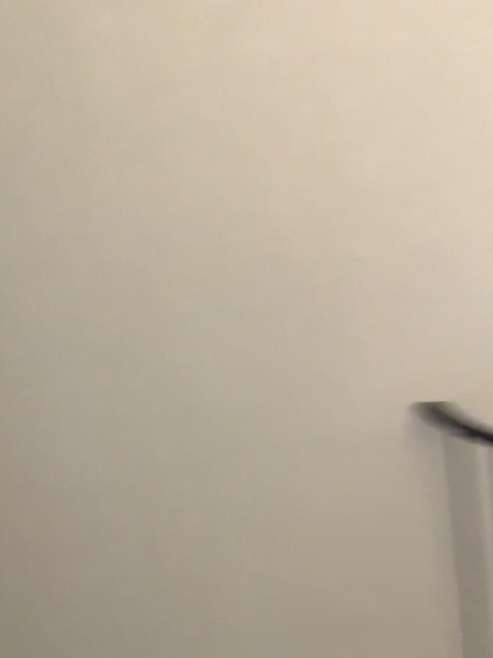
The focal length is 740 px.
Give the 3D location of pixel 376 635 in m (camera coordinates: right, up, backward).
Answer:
(0.37, -0.88, -2.11)

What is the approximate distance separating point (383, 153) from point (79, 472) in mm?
1178

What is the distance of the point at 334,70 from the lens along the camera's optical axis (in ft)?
5.79

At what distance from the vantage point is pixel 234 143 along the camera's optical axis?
5.97 ft

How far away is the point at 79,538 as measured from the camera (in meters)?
2.11

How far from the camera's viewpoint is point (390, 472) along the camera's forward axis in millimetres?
1994

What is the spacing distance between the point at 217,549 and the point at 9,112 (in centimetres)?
129

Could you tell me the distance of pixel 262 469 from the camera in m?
2.02

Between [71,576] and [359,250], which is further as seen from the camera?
[71,576]

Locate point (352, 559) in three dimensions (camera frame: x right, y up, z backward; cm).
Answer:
(30, -64, -206)

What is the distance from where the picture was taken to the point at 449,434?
77.0 inches

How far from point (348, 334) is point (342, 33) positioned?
725 millimetres

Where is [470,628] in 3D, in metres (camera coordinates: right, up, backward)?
(0.63, -0.84, -2.09)

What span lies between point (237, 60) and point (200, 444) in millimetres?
992

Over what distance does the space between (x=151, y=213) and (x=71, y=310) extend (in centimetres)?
34

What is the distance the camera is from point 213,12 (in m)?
1.75

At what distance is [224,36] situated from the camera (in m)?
1.76

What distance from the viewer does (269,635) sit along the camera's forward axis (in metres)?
2.14

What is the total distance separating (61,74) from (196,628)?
1569 mm

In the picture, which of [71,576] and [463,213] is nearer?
[463,213]
